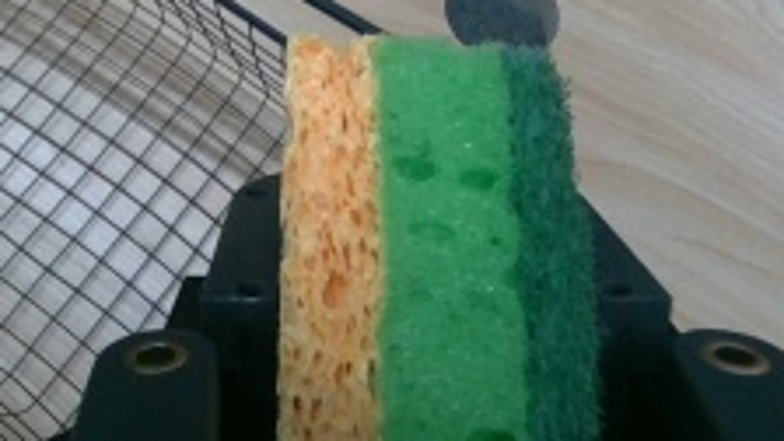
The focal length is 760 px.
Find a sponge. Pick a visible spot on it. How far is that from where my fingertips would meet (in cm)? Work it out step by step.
Where the fingertips would meet: at (398, 229), depth ≈ 11.2 cm
Sponge: at (439, 306), depth ≈ 6.5 cm
Forward = object depth − fingertip depth = 6.5 − 11.2 = -4.7 cm
Right of the fingertips ≈ 0.0 cm
Down from the fingertips ≈ 0.4 cm
Distance = √(forward² + right² + down²) = √((-4.7)² + 0.0² + 0.4²) = 4.7 cm
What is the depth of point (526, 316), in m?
0.06
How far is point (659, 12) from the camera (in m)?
0.33
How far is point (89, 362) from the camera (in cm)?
26.5
